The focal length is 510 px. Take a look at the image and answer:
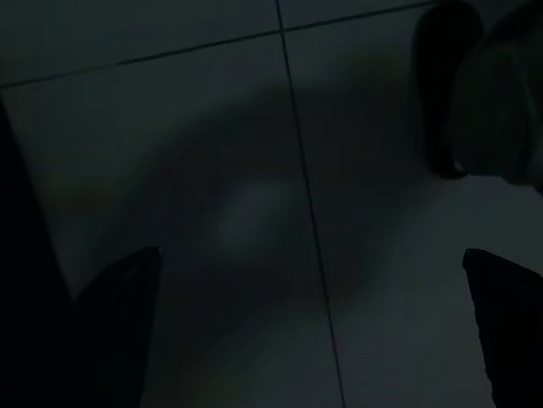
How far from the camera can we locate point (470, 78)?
0.894ft

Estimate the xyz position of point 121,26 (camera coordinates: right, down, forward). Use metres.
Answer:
(-0.162, -0.192, 0.552)

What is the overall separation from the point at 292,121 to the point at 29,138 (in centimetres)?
31.6

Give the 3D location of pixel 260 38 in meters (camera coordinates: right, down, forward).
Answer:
(-0.012, -0.173, 0.536)

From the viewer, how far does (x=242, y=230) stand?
61.9 centimetres

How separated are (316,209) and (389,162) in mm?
99

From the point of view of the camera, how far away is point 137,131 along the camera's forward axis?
593mm

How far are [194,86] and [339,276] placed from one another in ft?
0.922

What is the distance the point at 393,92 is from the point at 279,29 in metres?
0.135

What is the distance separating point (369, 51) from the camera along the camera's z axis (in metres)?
0.523

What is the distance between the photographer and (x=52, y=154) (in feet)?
2.028

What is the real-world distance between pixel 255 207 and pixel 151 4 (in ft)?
0.818

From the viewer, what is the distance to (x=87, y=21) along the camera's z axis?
55.4 centimetres

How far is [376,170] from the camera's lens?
56.5cm

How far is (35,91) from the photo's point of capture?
59.0 cm

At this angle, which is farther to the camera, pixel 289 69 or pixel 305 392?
pixel 305 392

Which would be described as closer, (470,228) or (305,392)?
(470,228)

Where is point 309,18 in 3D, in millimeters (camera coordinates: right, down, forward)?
(38, -190, 522)

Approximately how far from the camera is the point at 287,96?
55.3 centimetres

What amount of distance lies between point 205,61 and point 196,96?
0.128 feet

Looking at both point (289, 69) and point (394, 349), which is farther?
point (394, 349)
